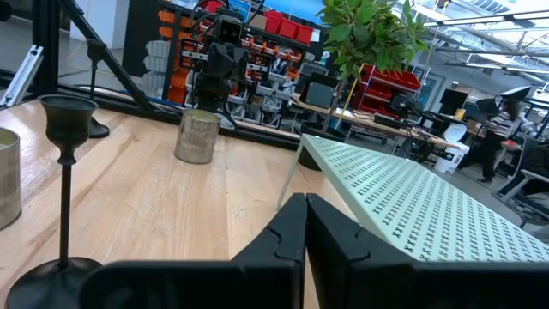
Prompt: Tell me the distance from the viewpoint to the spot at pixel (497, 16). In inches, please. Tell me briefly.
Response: In camera coordinates, the spot at pixel (497, 16) has a depth of 166.5in.

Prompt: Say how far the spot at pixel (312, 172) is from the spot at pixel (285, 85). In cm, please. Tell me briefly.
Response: Straight-line distance, the spot at pixel (312, 172) to the spot at pixel (285, 85): 175.5cm.

